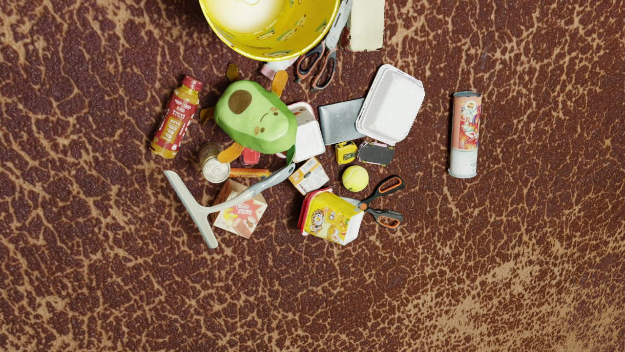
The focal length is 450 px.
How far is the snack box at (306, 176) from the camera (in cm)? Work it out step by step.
Edges: (295, 188), (321, 165)
Physical span: about 8.0 cm
Apparent span = sqrt((321 - 295)^2 + (188 - 165)^2) = 35 px
Depth = focal length * physical span / apparent span = 450 * 8.0 / 35 = 102.9 cm
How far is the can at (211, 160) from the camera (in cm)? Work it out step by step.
Edges: (214, 141), (214, 183)
Physical span: about 8.8 cm
Apparent span = 183 - 141 = 42 px
Depth = focal length * physical span / apparent span = 450 * 8.8 / 42 = 94.3 cm
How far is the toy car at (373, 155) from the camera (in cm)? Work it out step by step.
Edges: (357, 150), (393, 156)
Physical span: about 9.0 cm
Apparent span = sqrt((393 - 357)^2 + (156 - 150)^2) = 36 px
Depth = focal length * physical span / apparent span = 450 * 9.0 / 36 = 112.5 cm
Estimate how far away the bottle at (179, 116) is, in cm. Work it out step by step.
Edges: (194, 77), (160, 156)
Physical span: about 17.7 cm
Apparent span = sqrt((194 - 160)^2 + (156 - 77)^2) = 86 px
Depth = focal length * physical span / apparent span = 450 * 17.7 / 86 = 92.6 cm
